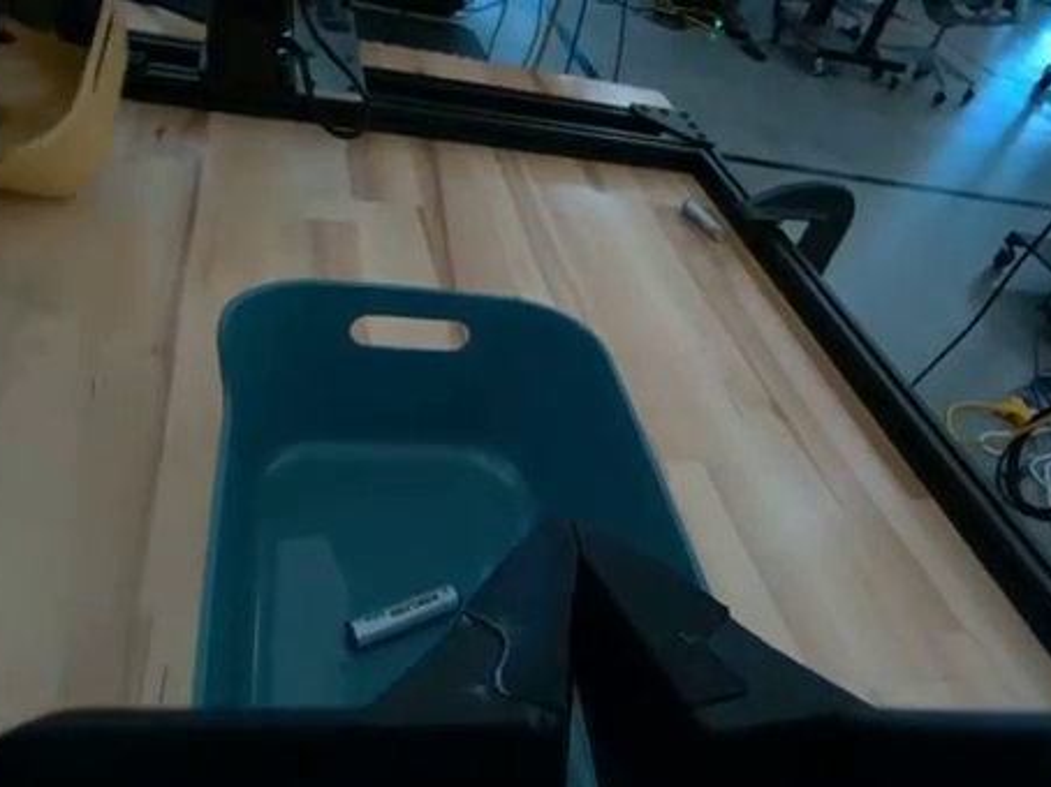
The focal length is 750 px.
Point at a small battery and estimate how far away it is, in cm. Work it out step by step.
Location: (415, 612)
Endpoints: (349, 638), (456, 595)
Size in pixels = sqrt((456 - 349)^2 + (638 - 595)^2) = 115 px
Physical size: about 4.3 cm
Depth = focal length * physical size / size in pixels = 750 * 4.3 / 115 = 28.0 cm
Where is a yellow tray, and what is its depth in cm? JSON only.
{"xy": [54, 82], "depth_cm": 40.7}
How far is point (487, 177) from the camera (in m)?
0.546
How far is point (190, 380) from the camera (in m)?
0.339
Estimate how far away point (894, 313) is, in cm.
224.4
